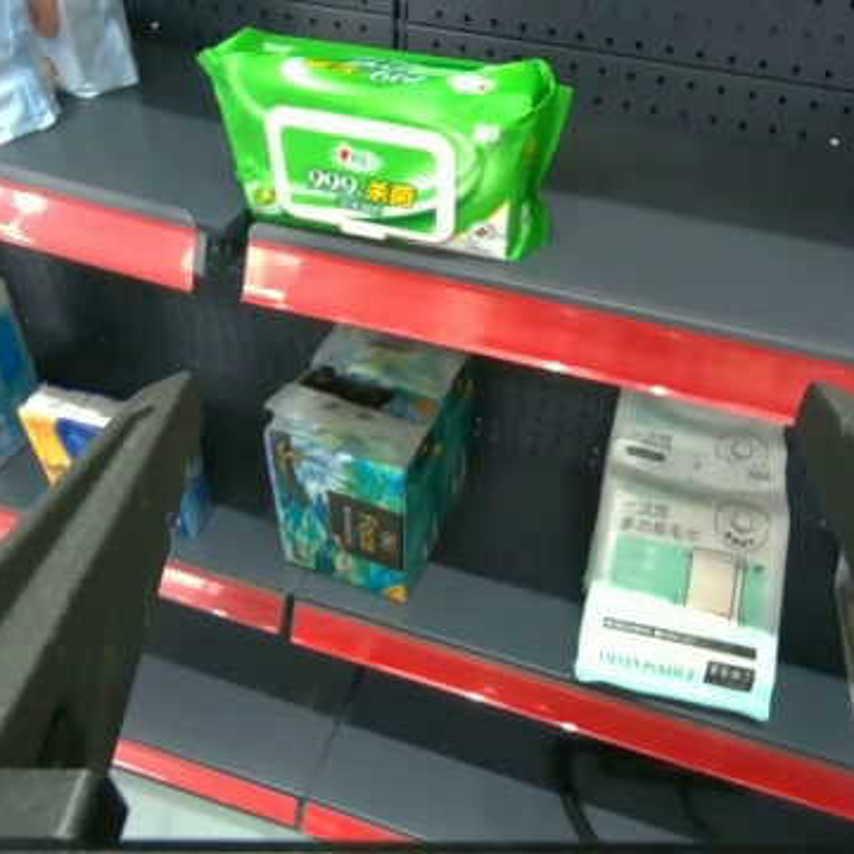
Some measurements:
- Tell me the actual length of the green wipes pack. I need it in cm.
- 18.8 cm
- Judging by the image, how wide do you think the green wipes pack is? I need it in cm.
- 10.7 cm
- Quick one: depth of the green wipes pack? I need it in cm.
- 42.3 cm
